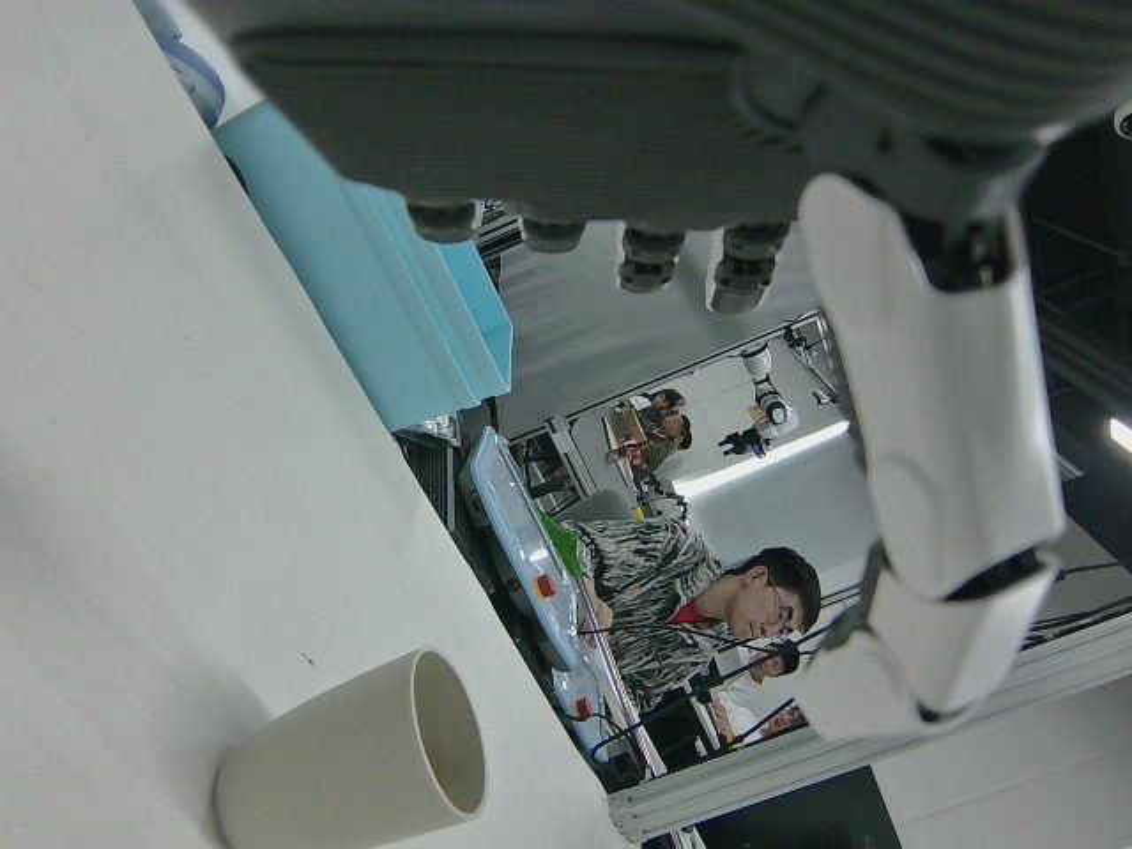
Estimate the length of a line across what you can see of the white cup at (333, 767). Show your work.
Actual size ≈ 12.0 cm
Endpoints: (218, 802), (477, 724)
Size in the image = √((477 − 218)² + (802 − 724)²) = 270 px
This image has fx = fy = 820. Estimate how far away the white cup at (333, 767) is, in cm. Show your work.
Depth = focal length × actual size ÷ size in the image = 820 × 12.0 ÷ 270 = 36.4 cm
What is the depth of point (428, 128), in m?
0.088
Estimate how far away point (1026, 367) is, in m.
0.084
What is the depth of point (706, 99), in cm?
8.3
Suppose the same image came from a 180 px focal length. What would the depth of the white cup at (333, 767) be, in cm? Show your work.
Depth = focal length × actual size ÷ size in the image = 180 × 12.0 ÷ 270 = 8.0 cm
